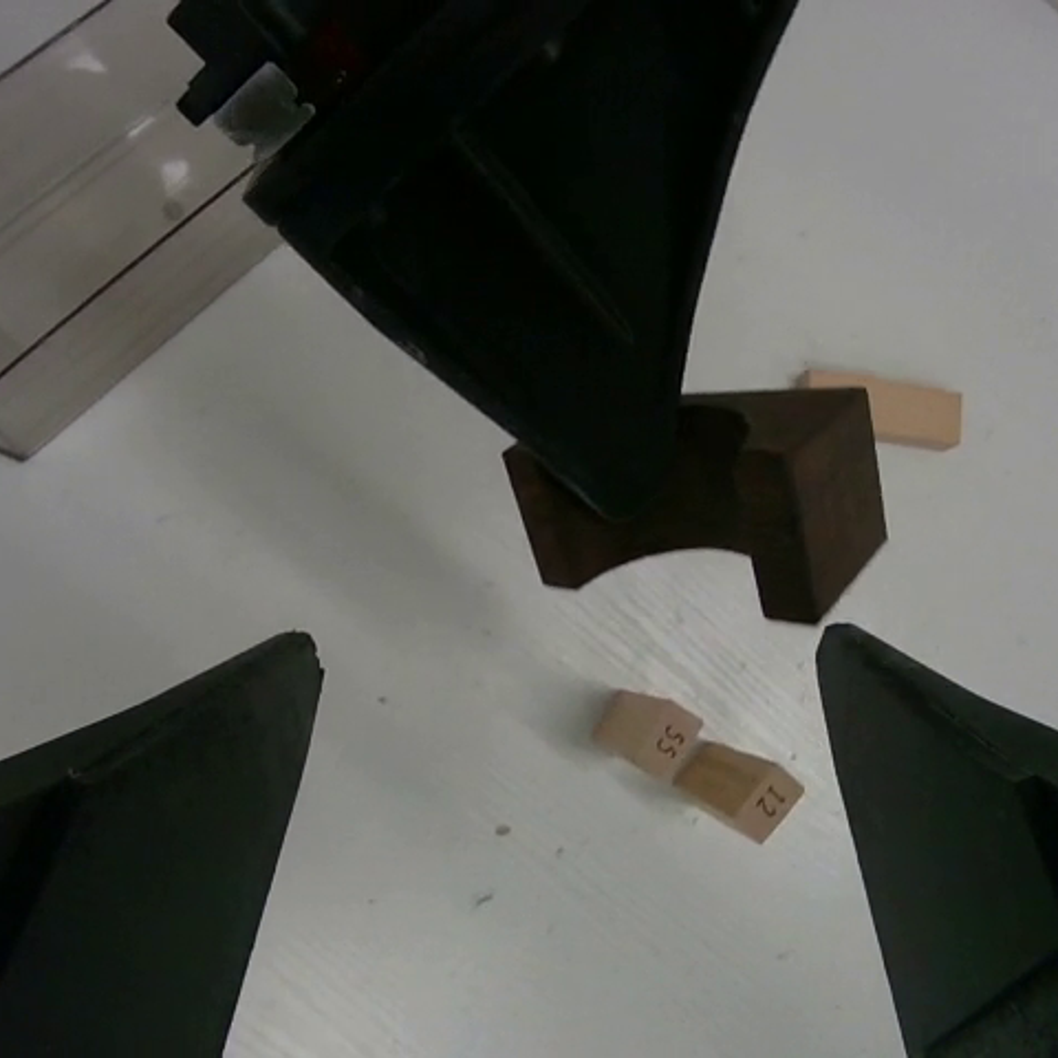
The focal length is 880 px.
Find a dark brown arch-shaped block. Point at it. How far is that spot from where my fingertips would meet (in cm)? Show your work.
Where the fingertips would meet: at (566, 648), depth ~ 14.9 cm
Dark brown arch-shaped block: at (772, 483), depth ~ 12.9 cm
Forward = object depth - fingertip depth = 12.9 - 14.9 = -2.0 cm
Right of the fingertips ~ 3.1 cm
Down from the fingertips ~ -2.7 cm
Distance = sqrt(forward**2 + right**2 + down**2) = sqrt((-2.0)**2 + 3.1**2 + (-2.7)**2) = 4.6 cm
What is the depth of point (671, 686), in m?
0.365
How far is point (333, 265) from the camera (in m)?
0.107
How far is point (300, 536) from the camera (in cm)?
34.5
